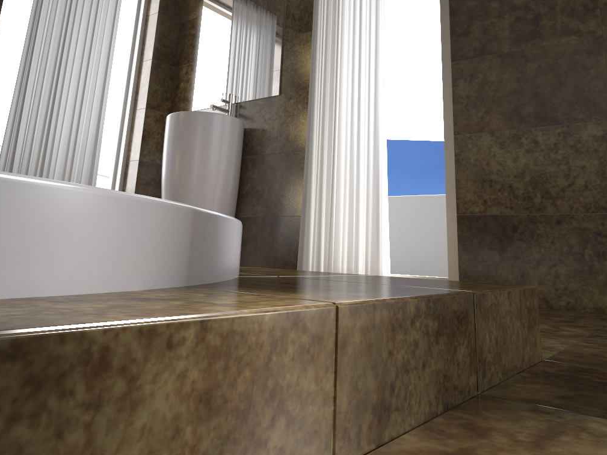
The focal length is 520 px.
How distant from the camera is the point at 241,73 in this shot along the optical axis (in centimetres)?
319

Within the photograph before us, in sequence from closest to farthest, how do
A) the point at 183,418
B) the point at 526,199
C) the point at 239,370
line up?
the point at 183,418 → the point at 239,370 → the point at 526,199

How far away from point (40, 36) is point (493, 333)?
294 cm

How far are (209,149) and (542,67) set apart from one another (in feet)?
5.60

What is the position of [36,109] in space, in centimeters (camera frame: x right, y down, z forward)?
(-148, -64, 281)

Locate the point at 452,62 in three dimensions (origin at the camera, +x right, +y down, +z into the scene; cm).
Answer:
(71, -77, 236)

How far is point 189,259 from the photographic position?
59 centimetres

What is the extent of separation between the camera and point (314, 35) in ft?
9.26

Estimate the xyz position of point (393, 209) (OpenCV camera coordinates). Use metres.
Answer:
(0.92, -0.19, 5.38)

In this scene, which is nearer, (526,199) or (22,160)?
(526,199)

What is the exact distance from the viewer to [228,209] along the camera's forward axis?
9.69 feet

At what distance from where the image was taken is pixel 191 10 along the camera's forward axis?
3575 mm

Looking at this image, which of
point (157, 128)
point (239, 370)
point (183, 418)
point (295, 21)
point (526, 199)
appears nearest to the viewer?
point (183, 418)

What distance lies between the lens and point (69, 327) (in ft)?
0.90

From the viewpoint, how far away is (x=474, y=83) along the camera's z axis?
2295 mm

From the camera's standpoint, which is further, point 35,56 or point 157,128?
point 157,128

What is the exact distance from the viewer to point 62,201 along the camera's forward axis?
41 cm

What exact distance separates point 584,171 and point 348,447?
6.30 feet

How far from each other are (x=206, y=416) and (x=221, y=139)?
2.60 m

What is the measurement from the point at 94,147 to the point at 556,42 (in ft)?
8.40

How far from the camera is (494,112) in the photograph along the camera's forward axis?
224 centimetres

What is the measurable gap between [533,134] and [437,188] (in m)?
15.1

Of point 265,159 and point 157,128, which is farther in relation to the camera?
point 157,128
